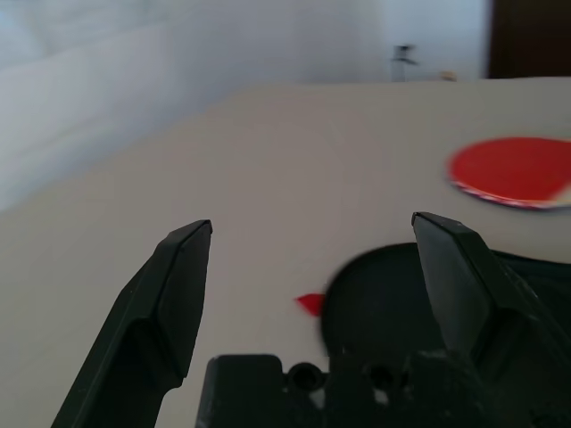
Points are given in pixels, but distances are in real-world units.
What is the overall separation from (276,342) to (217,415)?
0.271 metres

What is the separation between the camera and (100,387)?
0.209 feet

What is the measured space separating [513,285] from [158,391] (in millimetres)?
87

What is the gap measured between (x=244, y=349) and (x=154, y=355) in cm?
25.0

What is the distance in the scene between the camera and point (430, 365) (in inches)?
2.40

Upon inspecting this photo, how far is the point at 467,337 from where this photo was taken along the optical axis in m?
0.085

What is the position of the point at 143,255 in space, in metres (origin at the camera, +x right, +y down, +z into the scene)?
(-0.192, 0.054, 0.476)

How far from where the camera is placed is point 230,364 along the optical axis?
0.064 m

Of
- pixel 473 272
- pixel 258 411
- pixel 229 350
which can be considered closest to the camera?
pixel 258 411

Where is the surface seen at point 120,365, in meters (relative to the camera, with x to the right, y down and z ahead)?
(-0.033, 0.030, 0.070)

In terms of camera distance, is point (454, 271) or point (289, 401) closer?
point (289, 401)

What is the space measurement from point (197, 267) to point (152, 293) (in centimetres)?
2.9

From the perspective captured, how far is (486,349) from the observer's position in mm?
80

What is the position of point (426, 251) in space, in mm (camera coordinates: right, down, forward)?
(45, 12, 114)

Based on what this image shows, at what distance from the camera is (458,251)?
9.3 centimetres

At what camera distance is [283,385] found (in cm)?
6.0

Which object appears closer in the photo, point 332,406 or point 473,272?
point 332,406

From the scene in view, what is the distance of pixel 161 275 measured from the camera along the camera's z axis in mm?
89

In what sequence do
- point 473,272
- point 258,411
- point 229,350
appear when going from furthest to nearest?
1. point 229,350
2. point 473,272
3. point 258,411

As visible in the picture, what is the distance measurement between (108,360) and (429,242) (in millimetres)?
94

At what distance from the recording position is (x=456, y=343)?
0.297 ft
